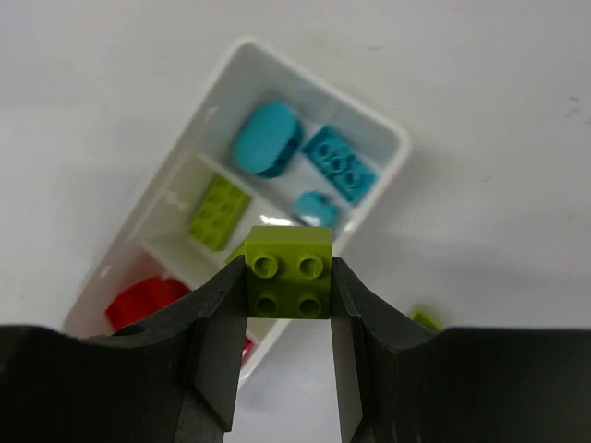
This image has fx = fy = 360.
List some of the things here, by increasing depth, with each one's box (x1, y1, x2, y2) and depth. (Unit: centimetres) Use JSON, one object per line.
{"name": "red toy block", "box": [104, 277, 190, 330], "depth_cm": 26.3}
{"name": "blue toy block", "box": [293, 191, 339, 226], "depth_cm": 28.5}
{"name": "blue toy block", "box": [302, 126, 376, 205], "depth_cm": 29.5}
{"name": "blue toy block", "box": [234, 102, 303, 178], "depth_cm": 29.5}
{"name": "white divided tray", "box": [65, 40, 411, 386], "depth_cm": 29.6}

